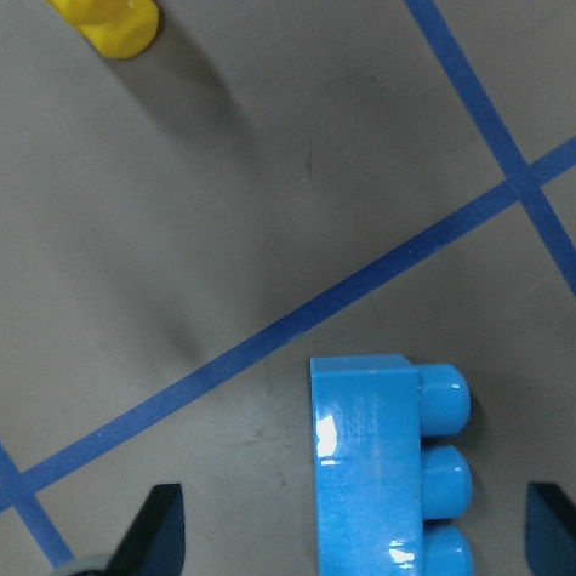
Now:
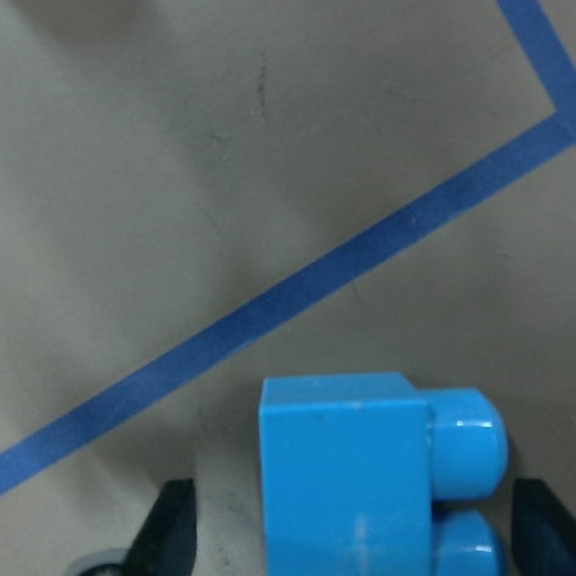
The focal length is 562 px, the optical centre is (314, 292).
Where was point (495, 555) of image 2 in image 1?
[464, 475]
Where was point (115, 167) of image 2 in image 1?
[212, 217]
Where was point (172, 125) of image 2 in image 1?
[250, 189]
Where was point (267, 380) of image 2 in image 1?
[313, 358]
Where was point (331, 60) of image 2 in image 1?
[356, 146]
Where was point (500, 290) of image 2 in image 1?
[469, 299]
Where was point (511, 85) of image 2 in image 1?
[476, 162]
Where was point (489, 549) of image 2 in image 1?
[460, 470]
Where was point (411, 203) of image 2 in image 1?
[409, 240]
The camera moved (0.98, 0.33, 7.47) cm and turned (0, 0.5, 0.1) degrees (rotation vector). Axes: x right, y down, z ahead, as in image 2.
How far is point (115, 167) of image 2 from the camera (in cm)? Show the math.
Match in image 1: (212, 217)
Lens distortion: small
Corrected for the turn = (212, 217) rotated by (0, -0.5, -0.1) degrees = (207, 217)
Disparity in x = 207 − 115 = 92 px
Pixels from centre = 207 − 314 = -107 px
Depth = (focal length × move right − pixels from centre × move ahead) ÷ disparity = (562 × 0.98 − (-107) × 7.47) ÷ 92 = (550.76 − (-799.29)) ÷ 92 = 1350.05 ÷ 92 = 14.7 cm
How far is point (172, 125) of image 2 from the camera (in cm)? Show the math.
Match in image 1: (250, 189)
Lens distortion: small
Corrected for the turn = (250, 189) rotated by (0, -0.5, -0.1) degrees = (245, 189)
Disparity in x = 245 − 172 = 73 px
Pixels from centre = 245 − 314 = -69 px
Depth = (focal length × move right − pixels from centre × move ahead) ÷ disparity = (562 × 0.98 − (-69) × 7.47) ÷ 73 = (550.76 − (-515.43)) ÷ 73 = 1066.19 ÷ 73 = 14.6 cm
